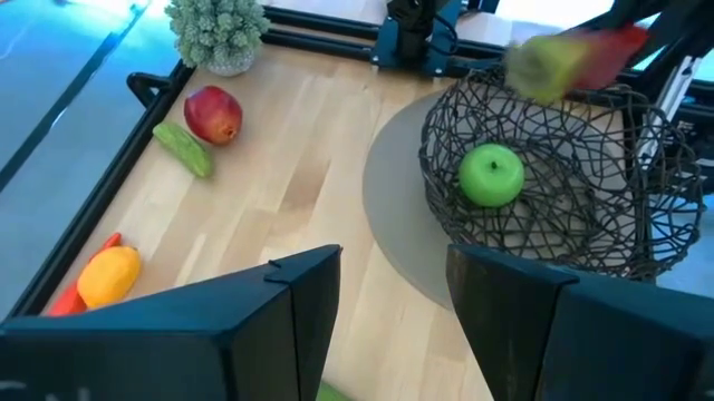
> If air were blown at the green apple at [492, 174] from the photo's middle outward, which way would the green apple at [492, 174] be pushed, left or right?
right
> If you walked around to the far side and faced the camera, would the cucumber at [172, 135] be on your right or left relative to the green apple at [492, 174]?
right
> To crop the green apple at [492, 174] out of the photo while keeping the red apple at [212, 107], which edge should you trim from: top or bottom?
bottom
